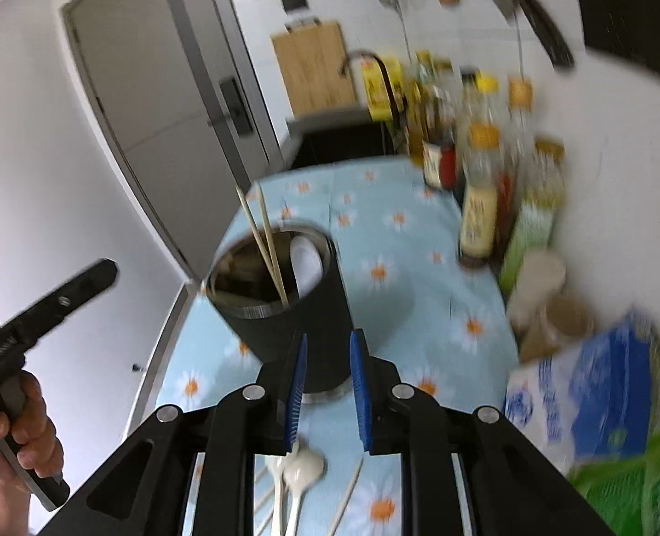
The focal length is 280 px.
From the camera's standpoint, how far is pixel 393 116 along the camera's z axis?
88.0 cm

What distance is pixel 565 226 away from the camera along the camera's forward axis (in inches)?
9.26

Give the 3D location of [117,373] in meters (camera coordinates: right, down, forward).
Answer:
(-1.150, 0.574, 1.129)

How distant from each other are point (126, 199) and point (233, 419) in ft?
5.763

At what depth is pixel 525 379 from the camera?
0.663 feet

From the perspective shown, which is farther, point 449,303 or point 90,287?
point 449,303

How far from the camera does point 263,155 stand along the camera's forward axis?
1.193m

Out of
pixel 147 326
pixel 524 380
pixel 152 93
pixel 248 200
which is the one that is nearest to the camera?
pixel 524 380

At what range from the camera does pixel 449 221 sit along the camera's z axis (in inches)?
17.70

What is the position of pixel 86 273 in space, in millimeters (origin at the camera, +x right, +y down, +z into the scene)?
(-147, 3, 123)

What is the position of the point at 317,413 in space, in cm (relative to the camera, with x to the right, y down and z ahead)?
(-1.3, 15.6, 27.4)

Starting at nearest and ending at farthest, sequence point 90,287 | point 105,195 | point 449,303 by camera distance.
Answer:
point 90,287 → point 449,303 → point 105,195

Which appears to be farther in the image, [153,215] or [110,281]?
[153,215]

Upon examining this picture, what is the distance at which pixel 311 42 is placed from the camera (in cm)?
79.8

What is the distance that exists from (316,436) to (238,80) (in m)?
1.226

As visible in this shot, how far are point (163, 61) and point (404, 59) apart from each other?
3.354 ft

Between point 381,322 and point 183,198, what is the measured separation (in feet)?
4.645

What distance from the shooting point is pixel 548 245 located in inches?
10.52

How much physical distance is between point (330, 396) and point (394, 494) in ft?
0.425

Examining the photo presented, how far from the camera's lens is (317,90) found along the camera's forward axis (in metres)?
0.941

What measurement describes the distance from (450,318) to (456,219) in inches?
8.12

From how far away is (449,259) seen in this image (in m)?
0.390
